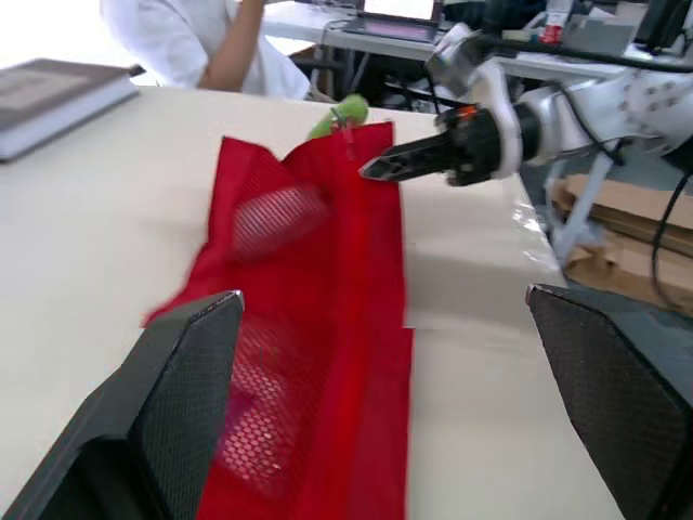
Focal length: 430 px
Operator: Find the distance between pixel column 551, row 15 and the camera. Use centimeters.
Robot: Approx. 120.8 centimeters
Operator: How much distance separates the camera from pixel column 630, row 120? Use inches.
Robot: Approx. 12.6 inches
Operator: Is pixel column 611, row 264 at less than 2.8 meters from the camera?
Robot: Yes
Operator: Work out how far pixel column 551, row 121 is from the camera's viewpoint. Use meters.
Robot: Approx. 0.316 meters
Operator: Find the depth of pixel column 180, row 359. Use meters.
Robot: Approx. 0.068 meters
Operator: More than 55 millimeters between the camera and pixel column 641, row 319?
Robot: Yes
